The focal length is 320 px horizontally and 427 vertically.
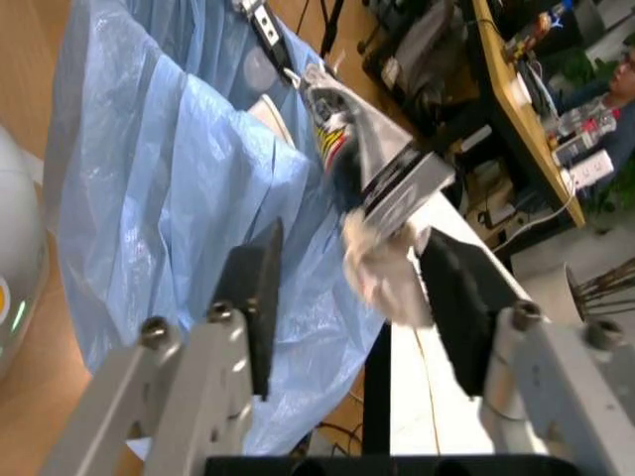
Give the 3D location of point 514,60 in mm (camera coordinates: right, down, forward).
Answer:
(840, -565, 1334)

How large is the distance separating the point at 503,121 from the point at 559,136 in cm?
51.4

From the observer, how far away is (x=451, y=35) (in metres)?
1.969

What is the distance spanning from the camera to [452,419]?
320mm

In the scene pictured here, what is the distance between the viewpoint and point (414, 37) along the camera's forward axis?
6.652 feet

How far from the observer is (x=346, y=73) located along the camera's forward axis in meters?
2.037

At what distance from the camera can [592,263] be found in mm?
2365

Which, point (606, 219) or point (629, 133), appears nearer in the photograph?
point (629, 133)

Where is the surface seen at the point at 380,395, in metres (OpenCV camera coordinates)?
(0.059, 0.102, 0.285)

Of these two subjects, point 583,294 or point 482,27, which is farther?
point 583,294

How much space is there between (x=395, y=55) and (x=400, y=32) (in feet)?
0.452

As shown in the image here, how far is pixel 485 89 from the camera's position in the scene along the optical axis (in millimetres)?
1209

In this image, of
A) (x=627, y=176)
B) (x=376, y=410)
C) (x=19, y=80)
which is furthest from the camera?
(x=627, y=176)

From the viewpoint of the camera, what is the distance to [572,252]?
249.4 cm

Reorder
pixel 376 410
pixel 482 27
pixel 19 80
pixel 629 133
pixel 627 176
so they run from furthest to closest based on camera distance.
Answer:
pixel 627 176
pixel 629 133
pixel 482 27
pixel 19 80
pixel 376 410

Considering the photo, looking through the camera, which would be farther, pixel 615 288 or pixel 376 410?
pixel 615 288

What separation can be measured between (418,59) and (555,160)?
3.194 feet

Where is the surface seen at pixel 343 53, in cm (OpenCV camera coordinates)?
(19.6, -91.4, 208.4)

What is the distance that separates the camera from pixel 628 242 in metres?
2.245

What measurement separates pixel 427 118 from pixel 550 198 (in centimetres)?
116.5

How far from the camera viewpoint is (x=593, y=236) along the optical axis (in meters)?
2.422

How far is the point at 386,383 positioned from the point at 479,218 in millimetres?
2341

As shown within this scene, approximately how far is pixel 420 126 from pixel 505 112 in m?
1.265
